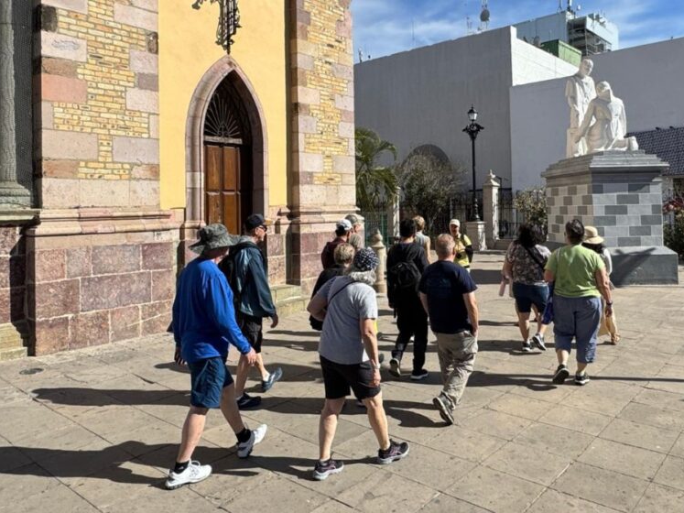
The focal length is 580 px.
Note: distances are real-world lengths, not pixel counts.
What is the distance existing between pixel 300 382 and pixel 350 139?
21.9ft

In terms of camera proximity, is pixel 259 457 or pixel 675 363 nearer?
pixel 259 457

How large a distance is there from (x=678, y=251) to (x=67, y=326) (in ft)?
58.4

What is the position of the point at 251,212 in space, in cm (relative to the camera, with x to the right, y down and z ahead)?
(-163, -80, 1045)

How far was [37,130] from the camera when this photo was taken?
727 cm

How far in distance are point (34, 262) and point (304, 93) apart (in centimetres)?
563

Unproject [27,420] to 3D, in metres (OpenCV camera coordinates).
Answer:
(-2.72, 1.42, 5.08)

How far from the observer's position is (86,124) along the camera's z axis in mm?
7641

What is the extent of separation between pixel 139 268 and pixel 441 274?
4.95m

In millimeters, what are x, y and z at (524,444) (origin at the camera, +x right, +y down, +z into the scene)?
(1387, 1431, 4344)

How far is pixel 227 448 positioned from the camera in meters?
4.39

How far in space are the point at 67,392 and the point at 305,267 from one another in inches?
214

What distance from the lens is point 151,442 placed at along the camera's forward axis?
4534 millimetres

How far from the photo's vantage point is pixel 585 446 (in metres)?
4.27

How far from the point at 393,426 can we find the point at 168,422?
191 cm

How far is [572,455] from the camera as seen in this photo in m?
4.12

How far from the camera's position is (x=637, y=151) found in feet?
41.8

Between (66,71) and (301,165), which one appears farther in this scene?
(301,165)

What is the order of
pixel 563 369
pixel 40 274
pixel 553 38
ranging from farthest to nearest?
pixel 553 38
pixel 40 274
pixel 563 369

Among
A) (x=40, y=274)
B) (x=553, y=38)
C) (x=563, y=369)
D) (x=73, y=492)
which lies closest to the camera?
(x=73, y=492)

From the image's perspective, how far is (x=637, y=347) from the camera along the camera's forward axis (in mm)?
7151

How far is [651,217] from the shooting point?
12.6m

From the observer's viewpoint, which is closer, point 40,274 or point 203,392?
point 203,392
